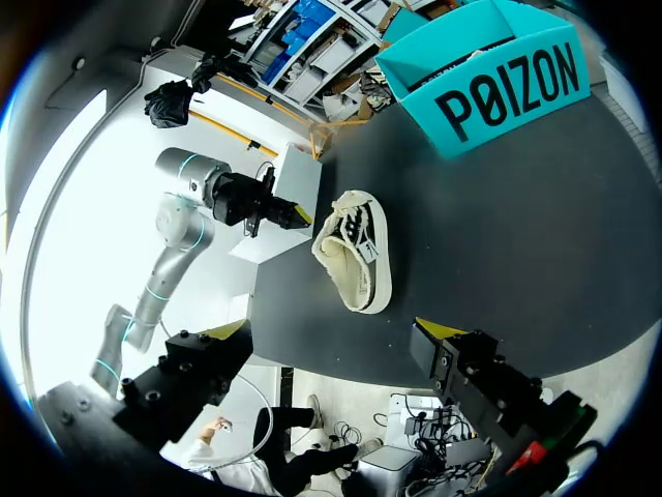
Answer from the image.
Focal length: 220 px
Check whether the distance from the camera to the spot at (483, 303) is below 46 centimeters. (Y/N) Y.
Report the depth value at the shoe at (357, 249). I'd estimate 34.4 centimeters.
Would you say the spot at (348, 267) is behind the spot at (350, 113), depth-wise, from the camera's view? (Y/N) N.
Is the spot at (480, 224) further back in the scene than the spot at (292, 267)? (Y/N) N.
So how much further back is the spot at (220, 89) than the spot at (402, 203), then? The spot at (220, 89) is 118.2 centimeters farther back.
